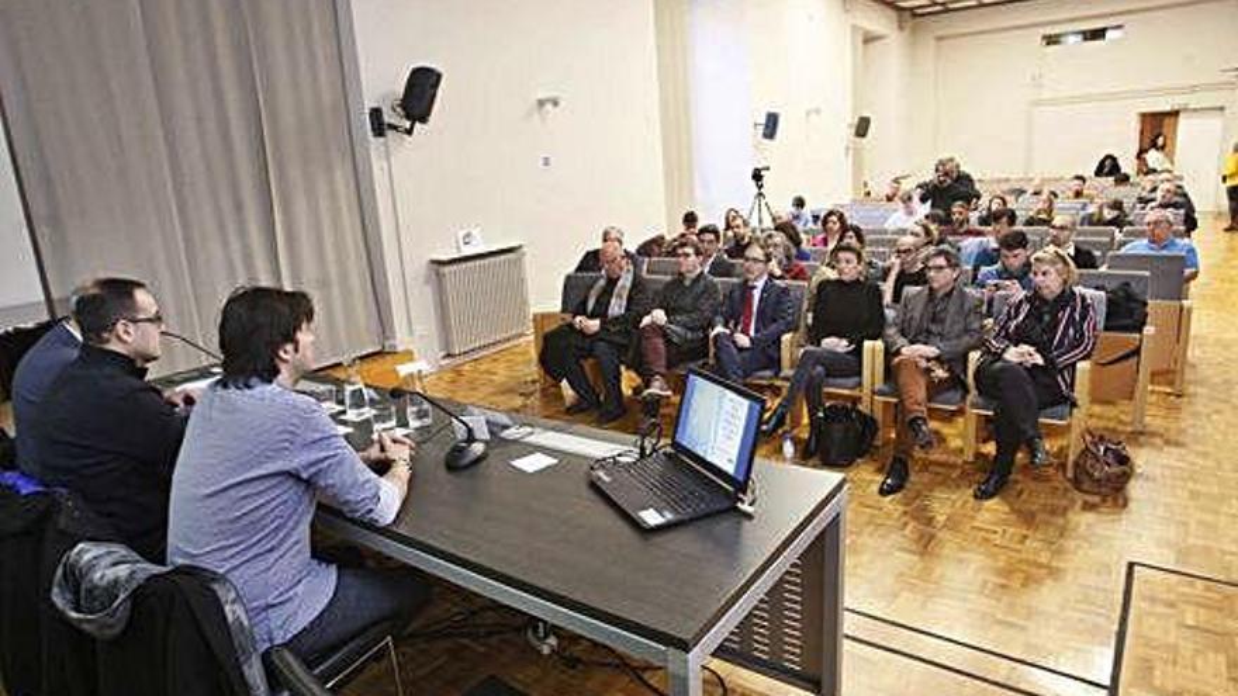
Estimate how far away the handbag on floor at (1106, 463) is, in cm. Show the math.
Edge pixels: (1102, 433), (1102, 495)
Real size parallel to the image plane ≈ 27.0 cm
Apparent size = 495 − 433 = 62 px
Focal length ≈ 800 px
Distance from the camera = focal length × real size ÷ apparent size = 800 × 27.0 ÷ 62 = 348.4 cm
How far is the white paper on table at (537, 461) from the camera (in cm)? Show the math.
Edge pixels: (509, 463), (558, 460)
Real size parallel to the image plane ≈ 13.5 cm
Apparent size = √((558 − 509)² + (463 − 460)²) = 49 px
Distance from the camera = focal length × real size ÷ apparent size = 800 × 13.5 ÷ 49 = 220.4 cm
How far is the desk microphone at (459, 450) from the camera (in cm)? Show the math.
Edge pixels: (396, 387), (461, 470)
Real size parallel to the image plane ≈ 29.5 cm
Apparent size = √((461 − 396)² + (470 − 387)²) = 105 px
Distance from the camera = focal length × real size ÷ apparent size = 800 × 29.5 ÷ 105 = 224.8 cm
